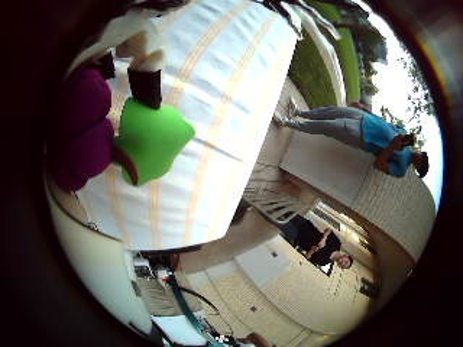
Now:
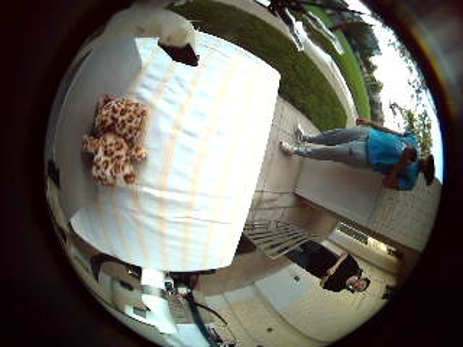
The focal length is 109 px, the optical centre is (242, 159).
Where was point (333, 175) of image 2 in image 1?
[321, 152]
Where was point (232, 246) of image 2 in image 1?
[232, 204]
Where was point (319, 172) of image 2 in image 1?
[306, 148]
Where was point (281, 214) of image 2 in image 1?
[264, 187]
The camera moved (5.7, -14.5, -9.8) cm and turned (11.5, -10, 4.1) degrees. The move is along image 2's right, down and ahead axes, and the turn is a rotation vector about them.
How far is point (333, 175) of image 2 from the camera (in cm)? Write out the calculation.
In image 1: (321, 152)
Lens distortion: too large to triangulate
Depth by eye ≈ 112.2 cm
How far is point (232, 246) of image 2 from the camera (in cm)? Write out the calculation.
In image 1: (232, 204)
Lens distortion: too large to triangulate
Depth by eye ≈ 29.7 cm
